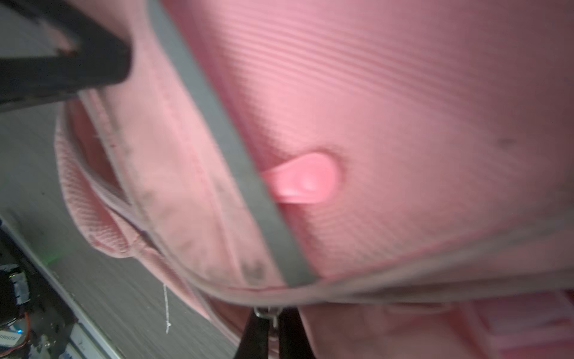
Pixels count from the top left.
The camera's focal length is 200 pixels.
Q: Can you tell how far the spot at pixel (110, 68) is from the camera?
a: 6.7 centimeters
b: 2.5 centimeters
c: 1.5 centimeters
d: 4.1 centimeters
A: a
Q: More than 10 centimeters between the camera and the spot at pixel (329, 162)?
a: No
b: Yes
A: a
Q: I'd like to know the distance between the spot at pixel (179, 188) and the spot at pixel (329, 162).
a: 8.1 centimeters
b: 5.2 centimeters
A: b
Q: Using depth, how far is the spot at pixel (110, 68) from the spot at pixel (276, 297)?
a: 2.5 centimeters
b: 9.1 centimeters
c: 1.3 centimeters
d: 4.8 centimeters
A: b
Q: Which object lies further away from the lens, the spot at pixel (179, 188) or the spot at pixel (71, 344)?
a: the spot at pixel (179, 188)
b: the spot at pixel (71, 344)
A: b
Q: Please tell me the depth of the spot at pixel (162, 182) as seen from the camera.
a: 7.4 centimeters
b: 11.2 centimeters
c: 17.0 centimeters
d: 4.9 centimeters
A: a
